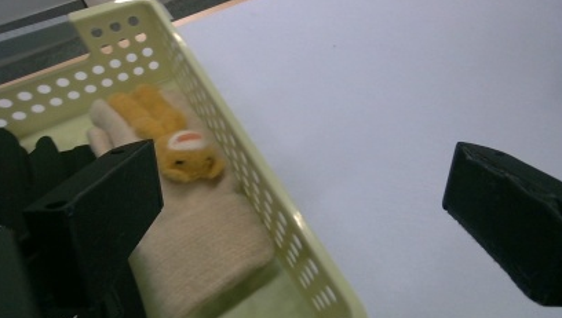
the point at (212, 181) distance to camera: 8.1 in
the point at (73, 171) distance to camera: 8.8 in
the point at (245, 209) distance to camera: 7.7 in
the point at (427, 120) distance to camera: 11.4 in
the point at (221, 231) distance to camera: 7.3 in
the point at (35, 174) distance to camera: 8.7 in
